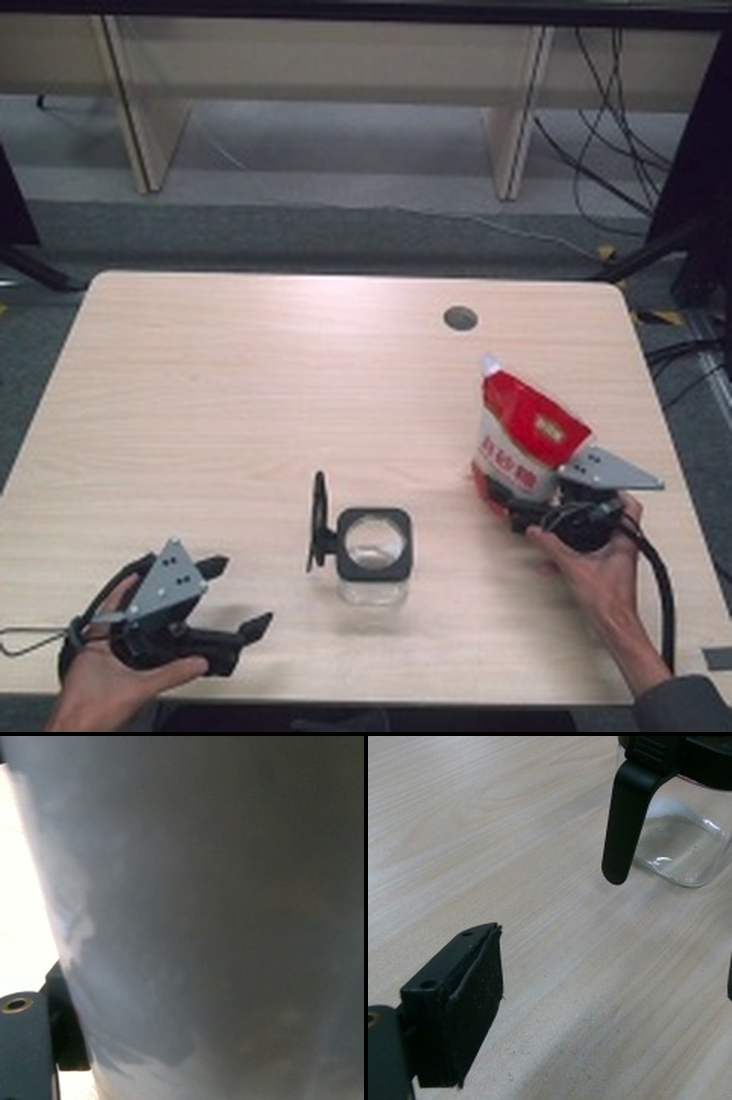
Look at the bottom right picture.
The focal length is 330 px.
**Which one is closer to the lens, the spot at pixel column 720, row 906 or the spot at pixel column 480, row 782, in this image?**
The spot at pixel column 720, row 906

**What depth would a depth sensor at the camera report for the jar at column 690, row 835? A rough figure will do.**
Roughly 198 millimetres

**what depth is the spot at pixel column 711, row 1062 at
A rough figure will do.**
Roughly 130 millimetres

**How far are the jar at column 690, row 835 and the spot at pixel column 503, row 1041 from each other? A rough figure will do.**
Roughly 160 millimetres

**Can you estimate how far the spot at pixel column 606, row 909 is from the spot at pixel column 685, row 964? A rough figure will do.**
Roughly 51 millimetres

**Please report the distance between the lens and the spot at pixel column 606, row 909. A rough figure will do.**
Roughly 182 millimetres

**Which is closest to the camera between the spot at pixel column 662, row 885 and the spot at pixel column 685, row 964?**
The spot at pixel column 685, row 964

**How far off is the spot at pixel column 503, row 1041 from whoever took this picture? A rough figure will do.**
Roughly 143 millimetres

